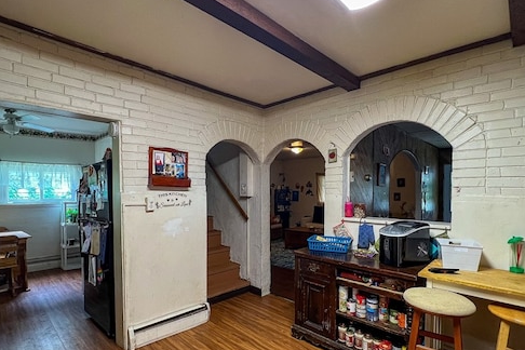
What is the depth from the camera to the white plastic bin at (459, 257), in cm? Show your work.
Opposite edges: (439, 254), (481, 254)
Real size parallel to the image plane ≈ 29.6 cm
Size in pixels = 481 - 439 = 42 px
Focal length ≈ 280 px
Distance from the camera = focal length · real size / size in pixels = 280 · 29.6 / 42 = 197.3 cm
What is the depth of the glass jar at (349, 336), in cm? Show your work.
Opposite edges: (350, 326), (350, 347)
Real size parallel to the image plane ≈ 18.0 cm
Size in pixels = 347 - 326 = 21 px
Distance from the camera = focal length · real size / size in pixels = 280 · 18.0 / 21 = 240.0 cm
